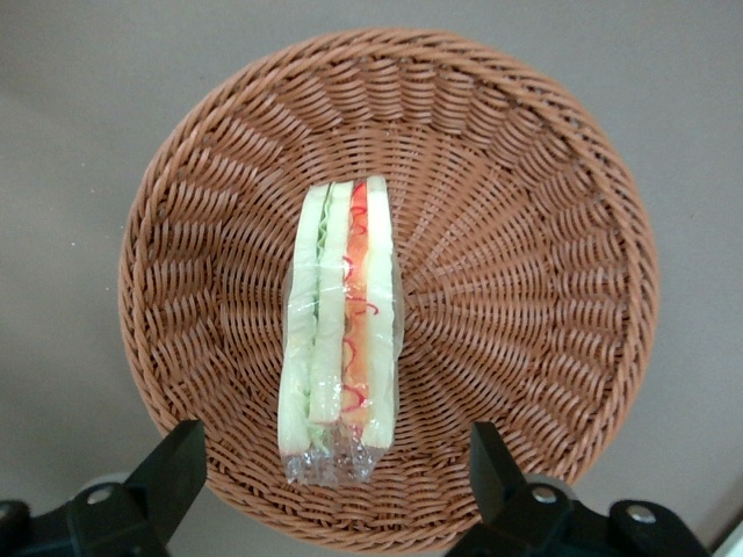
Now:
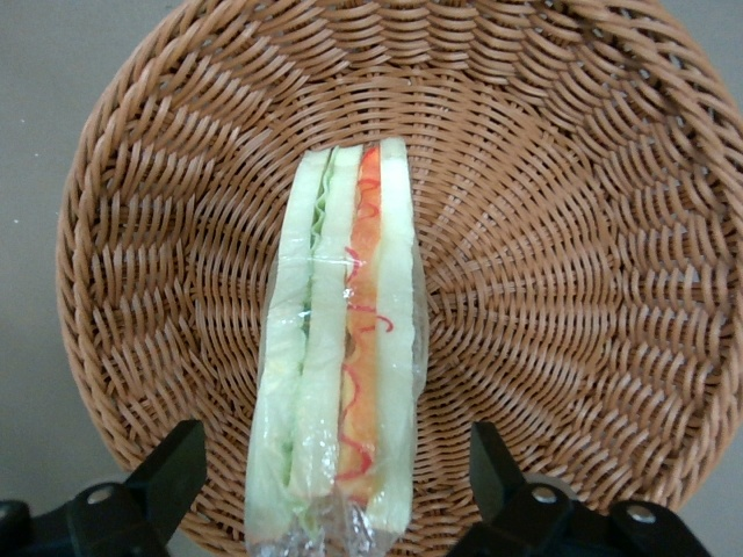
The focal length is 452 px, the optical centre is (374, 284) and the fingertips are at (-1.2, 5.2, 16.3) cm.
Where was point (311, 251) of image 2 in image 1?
[317, 259]
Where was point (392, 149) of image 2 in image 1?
[376, 184]
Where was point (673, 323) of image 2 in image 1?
[592, 311]
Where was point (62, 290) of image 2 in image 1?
[122, 294]
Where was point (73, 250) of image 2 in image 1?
[133, 263]
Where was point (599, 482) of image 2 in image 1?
[544, 439]
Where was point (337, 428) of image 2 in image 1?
[340, 379]
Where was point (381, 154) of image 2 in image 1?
[367, 188]
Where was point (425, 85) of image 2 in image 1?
[400, 135]
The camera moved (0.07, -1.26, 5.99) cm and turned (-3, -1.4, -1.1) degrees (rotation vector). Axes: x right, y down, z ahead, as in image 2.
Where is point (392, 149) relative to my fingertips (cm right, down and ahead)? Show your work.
In image 1: (376, 184)
Lens distortion: small
With the camera's turn undone = (376, 184) rotated by (3, 1.4, 1.1) degrees = (389, 159)
Parallax in y = 159 - 149 = 10 px
Pixels from centre = 159 - 284 = -125 px
Depth = (focal length * move down - pixels from centre * move ahead) / parallax = (452 * (-1.26) - (-125) * 5.99) / 10 = (-569.52 - (-748.75)) / 10 = 179.23 / 10 = 17.9 cm
Right of the camera = (x - centre x) * depth / focal length = (392 - 374) * 17.9 / 452 = 0.7 cm
Down from the camera = (y - centre y) * depth / focal length = (149 - 284) * 17.9 / 452 = -5.3 cm
Offset = (right, down, depth) - fingertips = (0.7, -5.3, 17.9) - (-1.2, 5.2, 16.3) = (1.9, -10.5, 1.6) cm
If I closed now, would that point be between the fingertips? no
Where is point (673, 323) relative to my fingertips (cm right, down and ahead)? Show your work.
In image 1: (592, 311)
Lens distortion: small
With the camera's turn undone = (592, 311) rotated by (3, 1.4, 1.1) degrees = (605, 292)
Parallax in x = 605 - 673 = -68 px
Pixels from centre = 605 - 374 = 231 px
Depth = (focal length * move right - pixels from centre * move ahead) / parallax = (452 * 0.07 - 231 * 5.99) / (-68) = (31.64 - 1383.69) / (-68) = -1352.05 / (-68) = 19.9 cm
Right of the camera = (x - centre x) * depth / focal length = (673 - 374) * 19.9 / 452 = 13.2 cm
Down from the camera = (y - centre y) * depth / focal length = (323 - 284) * 19.9 / 452 = 1.7 cm
Offset = (right, down, depth) - fingertips = (13.2, 1.7, 19.9) - (-1.2, 5.2, 16.3) = (14.4, -3.5, 3.6) cm
If I closed now, would that point be between the fingertips? no
